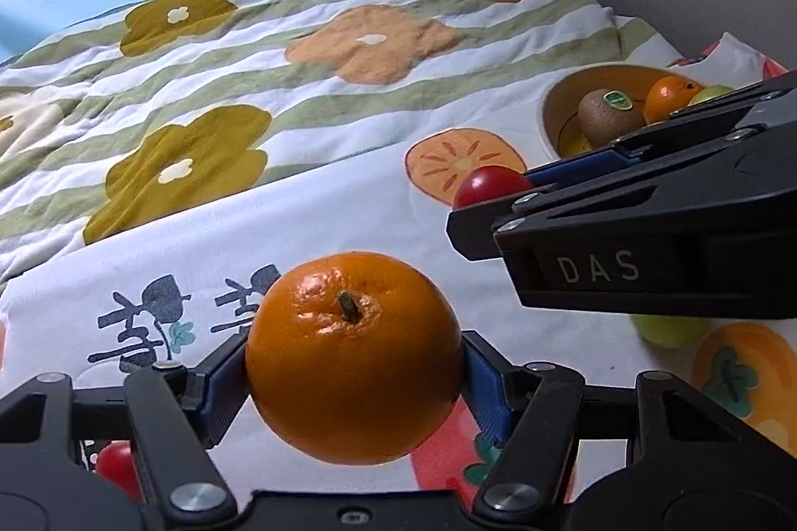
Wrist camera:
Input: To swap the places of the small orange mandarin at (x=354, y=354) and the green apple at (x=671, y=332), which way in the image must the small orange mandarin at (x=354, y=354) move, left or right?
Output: Right
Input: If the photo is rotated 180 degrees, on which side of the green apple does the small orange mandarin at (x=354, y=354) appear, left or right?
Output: Right
